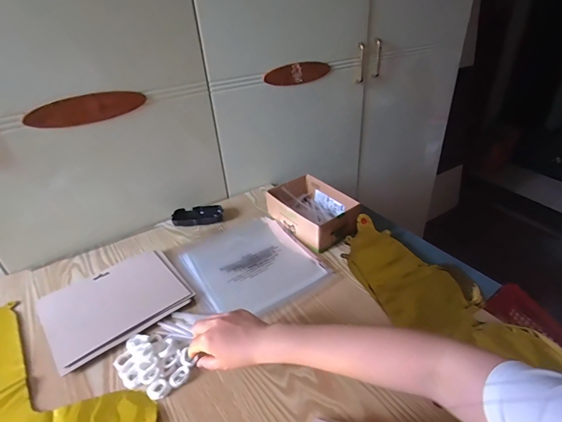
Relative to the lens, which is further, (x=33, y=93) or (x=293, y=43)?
(x=293, y=43)

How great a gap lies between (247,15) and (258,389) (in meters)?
1.07

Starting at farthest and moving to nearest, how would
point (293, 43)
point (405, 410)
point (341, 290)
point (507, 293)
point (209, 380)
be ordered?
point (293, 43)
point (507, 293)
point (341, 290)
point (209, 380)
point (405, 410)

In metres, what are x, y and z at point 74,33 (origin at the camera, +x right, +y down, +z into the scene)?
(-0.381, -0.330, 0.678)

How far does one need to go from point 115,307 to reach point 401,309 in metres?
0.48

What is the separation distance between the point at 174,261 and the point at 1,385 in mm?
294

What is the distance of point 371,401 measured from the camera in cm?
44.5

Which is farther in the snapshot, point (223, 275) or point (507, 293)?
point (507, 293)

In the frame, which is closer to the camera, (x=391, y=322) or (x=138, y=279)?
(x=391, y=322)

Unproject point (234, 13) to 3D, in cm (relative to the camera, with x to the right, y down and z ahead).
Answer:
(-14.6, -63.5, 111.8)

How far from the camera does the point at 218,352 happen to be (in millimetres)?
431

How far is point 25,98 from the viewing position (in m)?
0.67

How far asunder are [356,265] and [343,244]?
64 millimetres

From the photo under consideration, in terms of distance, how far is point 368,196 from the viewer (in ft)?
6.73

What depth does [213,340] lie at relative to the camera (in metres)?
0.43

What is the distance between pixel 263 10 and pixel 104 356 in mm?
1004

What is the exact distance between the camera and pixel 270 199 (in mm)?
782

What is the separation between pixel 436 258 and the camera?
2.371 ft

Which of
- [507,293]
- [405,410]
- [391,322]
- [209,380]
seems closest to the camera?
[405,410]

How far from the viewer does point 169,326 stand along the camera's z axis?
571 mm

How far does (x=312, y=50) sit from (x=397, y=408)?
3.227 feet

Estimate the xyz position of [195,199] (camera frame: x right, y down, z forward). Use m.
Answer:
(-0.215, -0.030, 0.902)

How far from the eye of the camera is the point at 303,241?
28.53 inches
